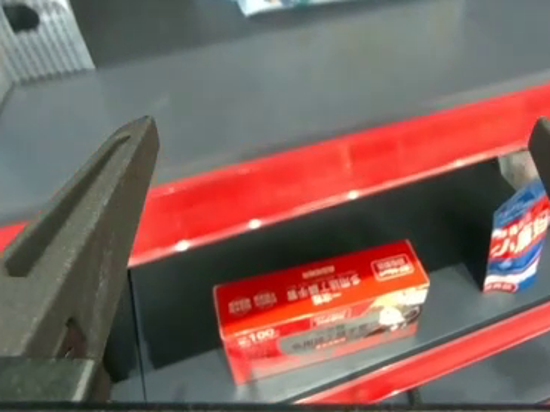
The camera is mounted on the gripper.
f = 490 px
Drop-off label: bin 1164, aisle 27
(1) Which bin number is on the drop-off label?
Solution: Bin 1164
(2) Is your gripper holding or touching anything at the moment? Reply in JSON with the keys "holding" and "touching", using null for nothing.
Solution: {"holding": null, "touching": null}
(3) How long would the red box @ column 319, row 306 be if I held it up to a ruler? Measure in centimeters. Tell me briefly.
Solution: Best guess, 23.6 cm.
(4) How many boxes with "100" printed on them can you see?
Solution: There is one box with "100" printed on it.
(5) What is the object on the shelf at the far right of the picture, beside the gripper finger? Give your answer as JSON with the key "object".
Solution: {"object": "a red, white and blue package with writing on it"}
